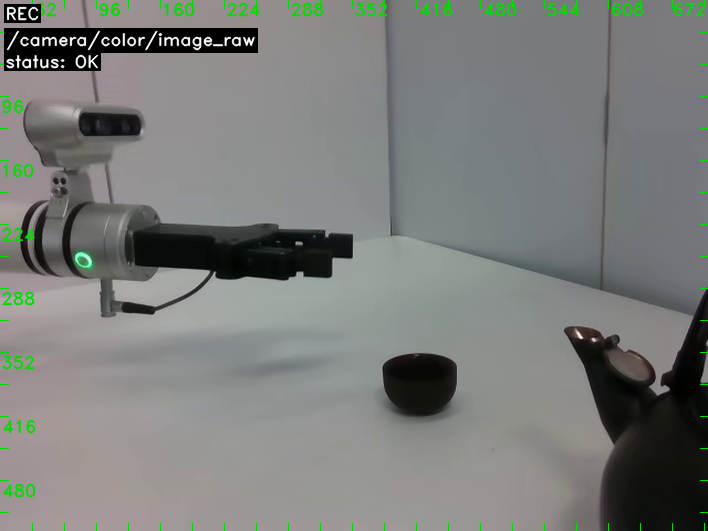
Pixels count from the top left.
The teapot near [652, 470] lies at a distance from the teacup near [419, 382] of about 19.1 cm.
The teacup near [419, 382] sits 43.6 cm from the camera.
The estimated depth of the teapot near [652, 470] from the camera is 25.9 cm.
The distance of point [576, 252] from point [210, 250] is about 42.6 cm.
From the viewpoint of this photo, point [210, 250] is 47.7 cm away.
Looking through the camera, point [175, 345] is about 59.6 cm away.
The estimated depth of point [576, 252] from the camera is 73.1 cm.
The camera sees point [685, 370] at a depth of 28.3 cm.
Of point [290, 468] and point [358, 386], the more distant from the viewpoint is point [358, 386].
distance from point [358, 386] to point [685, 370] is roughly 25.7 cm
